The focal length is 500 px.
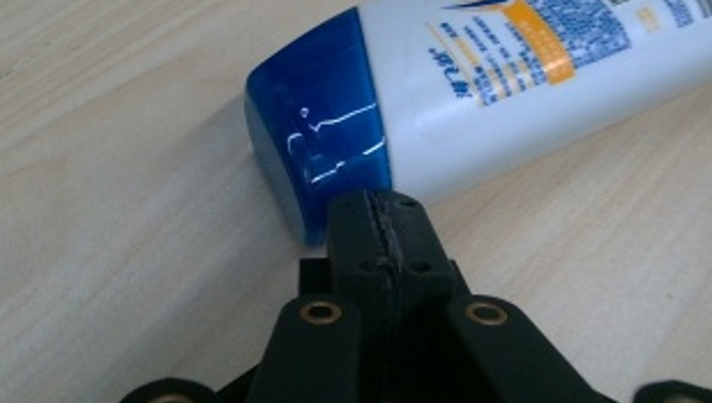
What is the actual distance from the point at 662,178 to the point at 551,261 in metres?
0.047

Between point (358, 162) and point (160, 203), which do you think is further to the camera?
point (160, 203)

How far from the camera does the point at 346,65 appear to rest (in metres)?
0.112

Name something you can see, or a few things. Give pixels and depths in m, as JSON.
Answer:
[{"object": "blue cap", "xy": [323, 134], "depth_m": 0.110}, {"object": "bottle", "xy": [579, 26], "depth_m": 0.119}]

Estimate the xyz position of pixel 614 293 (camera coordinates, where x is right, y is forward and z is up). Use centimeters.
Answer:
(7.1, 14.2, -2.5)

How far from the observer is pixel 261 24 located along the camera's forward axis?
0.154 m

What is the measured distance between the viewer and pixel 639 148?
15.8 centimetres

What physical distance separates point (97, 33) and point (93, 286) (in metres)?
0.077

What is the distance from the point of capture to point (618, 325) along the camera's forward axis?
13.9 centimetres

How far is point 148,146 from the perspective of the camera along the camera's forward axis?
0.136 metres

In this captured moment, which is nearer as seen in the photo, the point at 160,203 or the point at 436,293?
the point at 436,293

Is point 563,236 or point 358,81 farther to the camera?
point 563,236

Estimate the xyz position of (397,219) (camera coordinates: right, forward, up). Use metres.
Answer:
(0.007, 0.089, -0.003)

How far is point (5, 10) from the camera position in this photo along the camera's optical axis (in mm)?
143

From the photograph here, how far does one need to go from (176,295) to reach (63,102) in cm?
6.5

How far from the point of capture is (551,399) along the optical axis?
5.6 cm

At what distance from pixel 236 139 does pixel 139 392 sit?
9.2cm

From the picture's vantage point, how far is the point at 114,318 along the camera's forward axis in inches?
4.72
